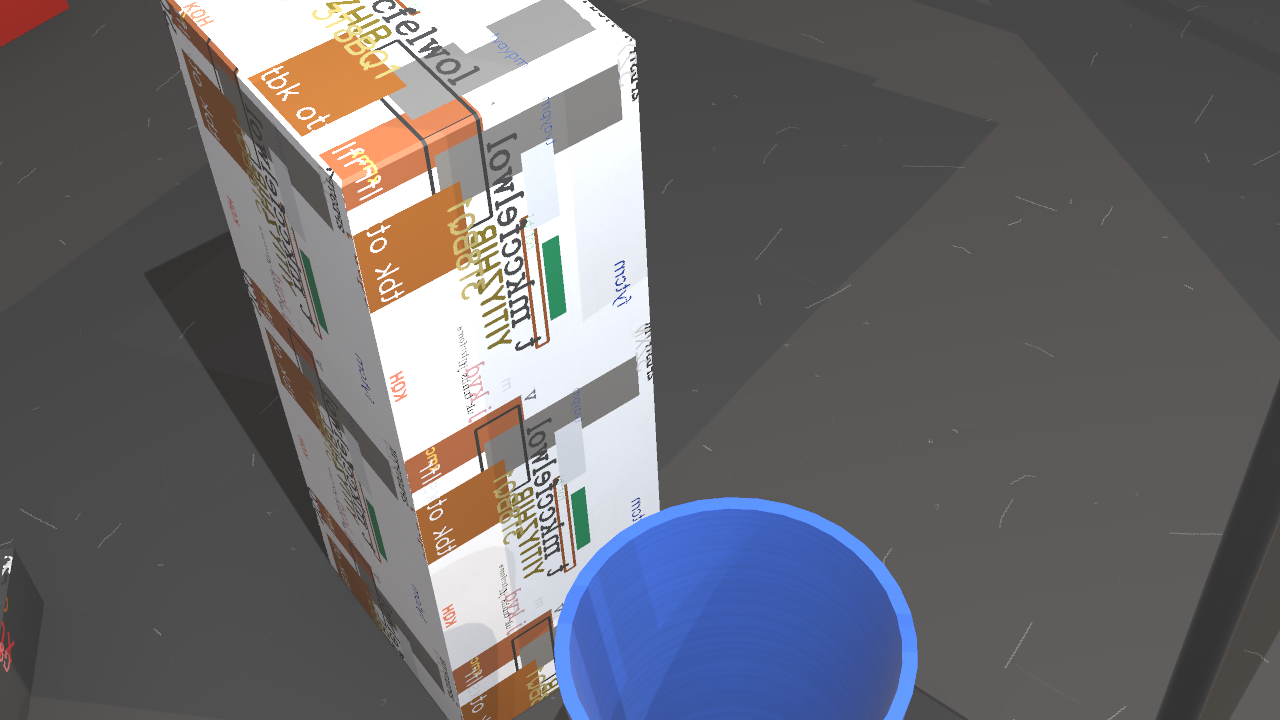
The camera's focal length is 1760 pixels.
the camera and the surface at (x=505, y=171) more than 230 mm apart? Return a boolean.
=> True
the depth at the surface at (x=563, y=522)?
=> Approximately 422 mm
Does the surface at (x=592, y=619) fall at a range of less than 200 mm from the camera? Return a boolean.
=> False
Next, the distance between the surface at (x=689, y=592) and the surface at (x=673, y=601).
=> Approximately 4 mm
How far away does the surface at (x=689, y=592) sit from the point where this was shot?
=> Approximately 390 mm
